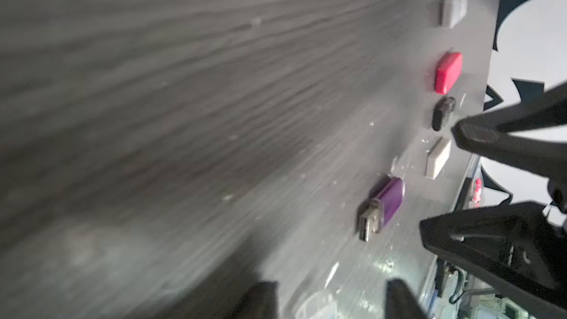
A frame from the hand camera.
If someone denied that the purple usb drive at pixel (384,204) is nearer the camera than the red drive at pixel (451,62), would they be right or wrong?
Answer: wrong
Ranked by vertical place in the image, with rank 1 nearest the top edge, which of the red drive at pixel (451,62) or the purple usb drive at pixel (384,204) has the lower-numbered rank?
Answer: the red drive
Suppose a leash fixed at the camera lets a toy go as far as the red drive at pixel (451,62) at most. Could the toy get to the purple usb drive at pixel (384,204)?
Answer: yes
